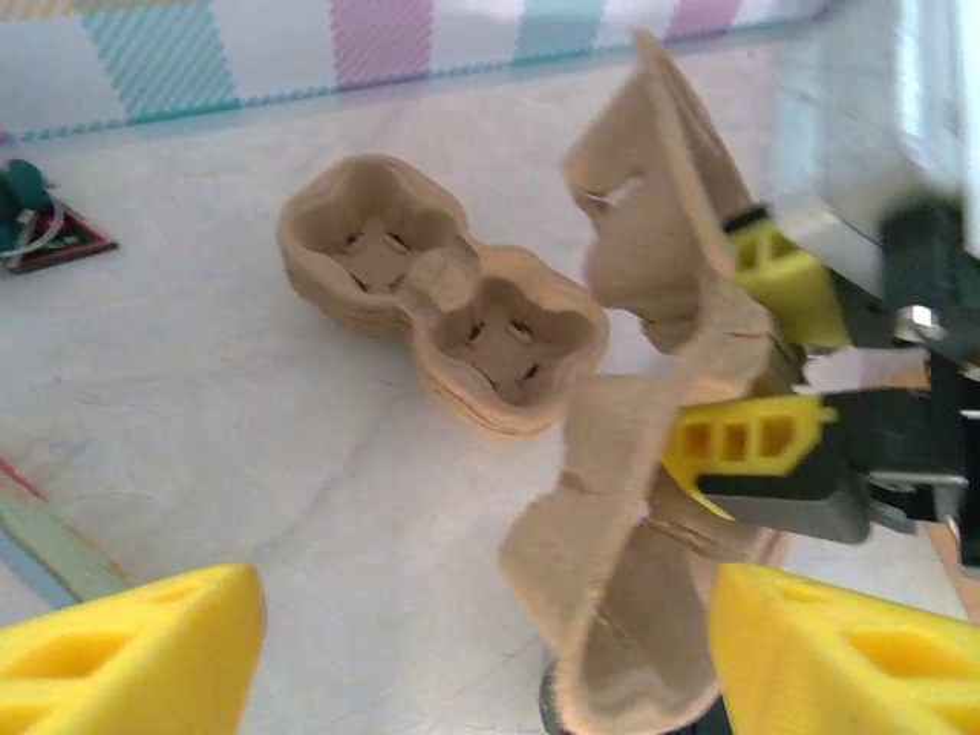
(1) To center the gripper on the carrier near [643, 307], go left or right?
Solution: Right.
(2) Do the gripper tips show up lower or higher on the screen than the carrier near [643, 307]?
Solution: Lower.
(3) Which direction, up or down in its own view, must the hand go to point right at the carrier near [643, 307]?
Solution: Up.
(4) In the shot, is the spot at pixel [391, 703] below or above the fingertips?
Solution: Below.
